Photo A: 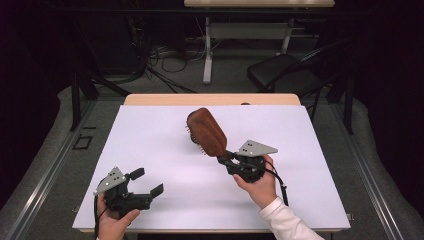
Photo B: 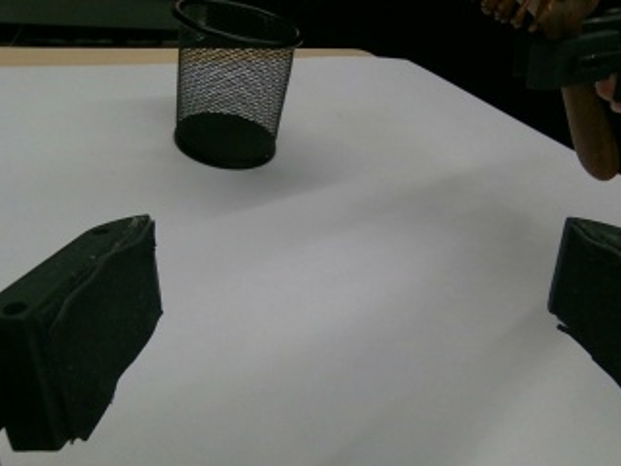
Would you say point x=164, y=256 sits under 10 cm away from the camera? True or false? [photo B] False
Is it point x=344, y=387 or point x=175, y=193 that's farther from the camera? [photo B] Point x=175, y=193 is the more distant one.
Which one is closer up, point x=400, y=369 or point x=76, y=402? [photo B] Point x=76, y=402, it seems.
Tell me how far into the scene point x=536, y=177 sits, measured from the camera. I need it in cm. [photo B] 45.5 cm.
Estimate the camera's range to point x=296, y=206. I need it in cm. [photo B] Estimated at 31.0 cm.
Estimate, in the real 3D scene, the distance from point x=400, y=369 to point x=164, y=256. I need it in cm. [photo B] About 14.6 cm apart.
